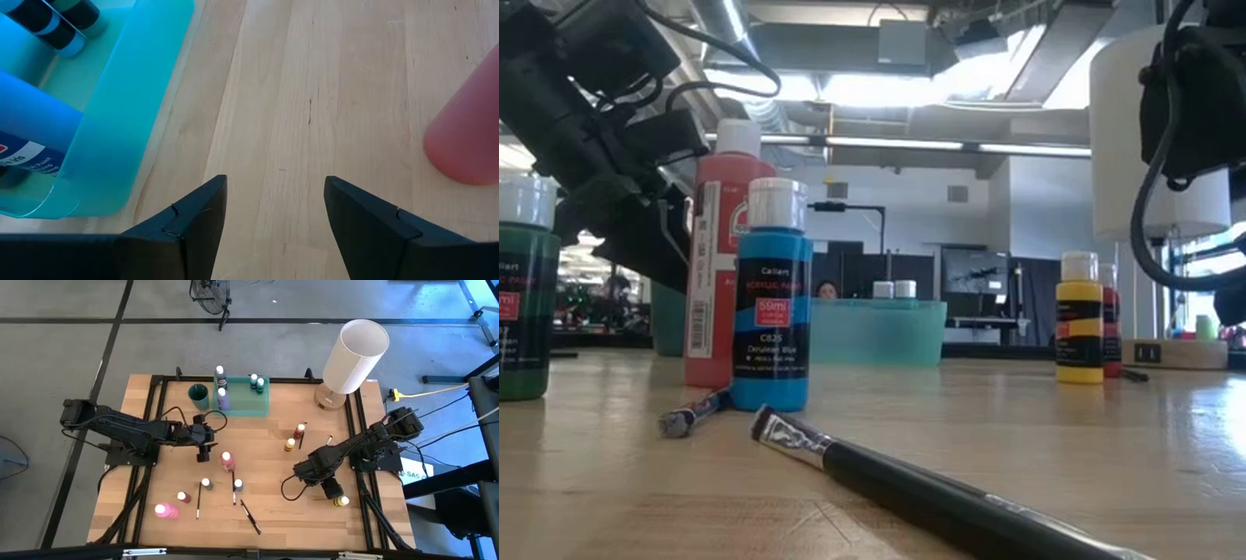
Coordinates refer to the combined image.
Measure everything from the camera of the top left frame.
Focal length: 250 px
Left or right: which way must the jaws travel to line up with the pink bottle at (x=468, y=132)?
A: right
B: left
A: right
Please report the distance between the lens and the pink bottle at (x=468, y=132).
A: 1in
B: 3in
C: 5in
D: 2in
C: 5in
